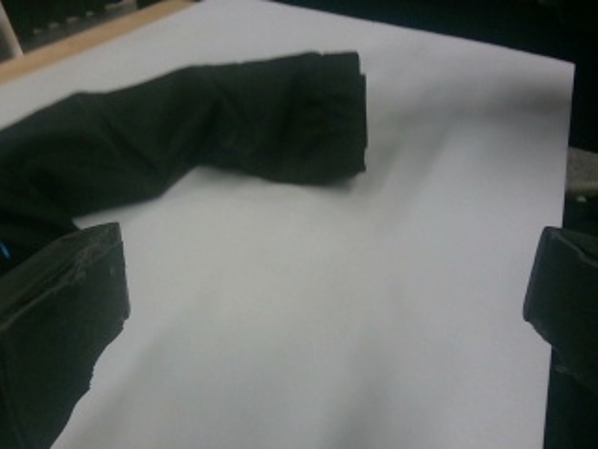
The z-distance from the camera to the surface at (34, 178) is 225 millimeters.
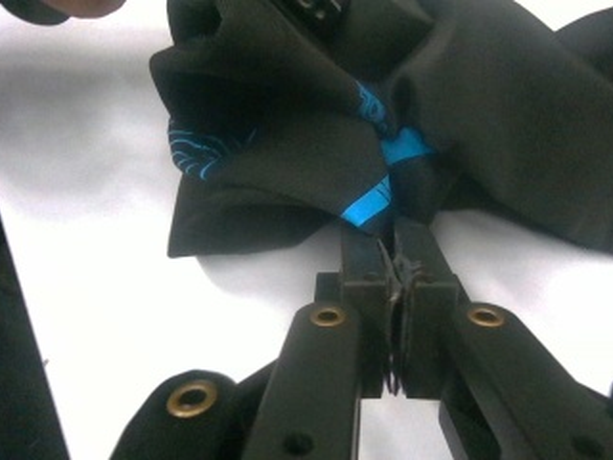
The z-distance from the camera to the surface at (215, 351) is 154 millimeters.
